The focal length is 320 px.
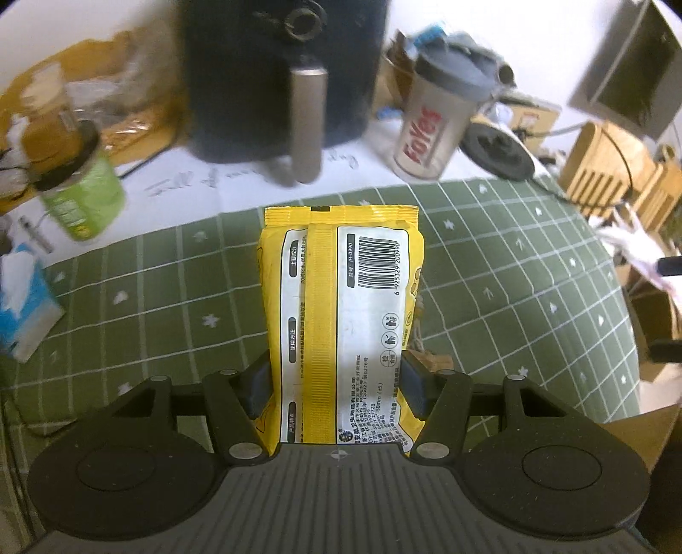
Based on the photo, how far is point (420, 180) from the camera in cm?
40.5

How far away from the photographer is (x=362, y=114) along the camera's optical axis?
38.0 centimetres

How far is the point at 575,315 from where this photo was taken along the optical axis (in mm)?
337

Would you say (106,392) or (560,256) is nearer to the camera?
(106,392)

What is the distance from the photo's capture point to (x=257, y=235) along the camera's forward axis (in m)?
0.327

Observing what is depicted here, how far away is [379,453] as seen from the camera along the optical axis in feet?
0.200

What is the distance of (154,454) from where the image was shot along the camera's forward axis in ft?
0.176

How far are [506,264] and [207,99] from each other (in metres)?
0.403

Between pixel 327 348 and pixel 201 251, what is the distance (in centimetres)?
23.6

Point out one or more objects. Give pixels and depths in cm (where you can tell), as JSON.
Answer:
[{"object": "shaker bottle", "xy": [439, 124], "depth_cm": 30.7}, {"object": "yellow wipes pack", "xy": [341, 315], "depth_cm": 13.2}, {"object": "green checked tablecloth", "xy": [512, 273], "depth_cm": 35.1}, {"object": "green can", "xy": [83, 200], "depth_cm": 24.6}, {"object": "black air fryer", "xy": [290, 77]}]

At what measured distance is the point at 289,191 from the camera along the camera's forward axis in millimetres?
362

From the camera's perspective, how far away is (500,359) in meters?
0.296

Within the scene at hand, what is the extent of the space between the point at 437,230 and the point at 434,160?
8.9 cm

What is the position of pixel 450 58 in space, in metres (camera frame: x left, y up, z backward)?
(-0.114, 0.229, -0.245)

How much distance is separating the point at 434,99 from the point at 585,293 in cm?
34.2

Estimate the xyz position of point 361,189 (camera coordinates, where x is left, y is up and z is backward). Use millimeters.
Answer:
(-29, 117, -378)

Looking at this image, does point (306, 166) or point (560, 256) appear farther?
point (560, 256)

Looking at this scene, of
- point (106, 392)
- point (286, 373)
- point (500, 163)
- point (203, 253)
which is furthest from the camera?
point (500, 163)
